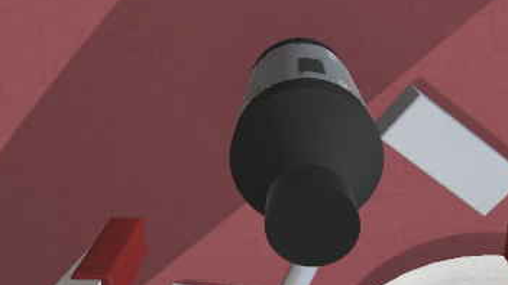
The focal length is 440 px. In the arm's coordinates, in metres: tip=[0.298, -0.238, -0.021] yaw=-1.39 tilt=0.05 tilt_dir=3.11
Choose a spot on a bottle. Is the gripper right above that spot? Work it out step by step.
Bottle: at (306, 151)
Going straight down, the gripper lands at: (316, 190)
Gap right in the image ≈ -0.002 m
Gap up in the image ≈ 0.003 m
Image right, in the arm's axes = (cos(yaw), sin(yaw)) = (cos(-1.39), sin(-1.39)) = (0.180, -0.984)
Image up, in the arm's axes = (-sin(yaw), cos(yaw)) = (0.984, 0.180)
Move = gap right * image right + gap up * image up = -0.002 * (0.180, -0.984) + 0.003 * (0.984, 0.180) = (0.003, 0.003) m
Target = tip + move = (0.298, -0.238) + (0.003, 0.003) = (0.301, -0.235) m
Distance to move = sqrt(0.003^2 + 0.003^2) = 0.004 m
Lined up (within 0.02 m)? 0.004 < 0.02, so yes
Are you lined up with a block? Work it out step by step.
Block: at (447, 151)
Going straight down, the gripper lands at: (316, 190)
Gap right in the image ≈ 0.087 m
Gap up in the image ≈ -0.046 m (measured in the arm's xy plane; from this camera angle, the point appears above the landing spot)
Image right, in the arm's axes = (cos(yaw), sin(yaw)) = (cos(-1.39), sin(-1.39)) = (0.180, -0.984)
Image up, in the arm's axes = (-sin(yaw), cos(yaw)) = (0.984, 0.180)
Move = gap right * image right + gap up * image up = 0.087 * (0.180, -0.984) + (-0.046) * (0.984, 0.180) = (-0.030, -0.094) m
Target = tip + move = (0.298, -0.238) + (-0.030, -0.094) = (0.268, -0.332) m
Distance to move = sqrt((-0.030)^2 + (-0.094)^2) = 0.099 m
Lined up (within 0.02 m)? 0.099 >= 0.02, so no
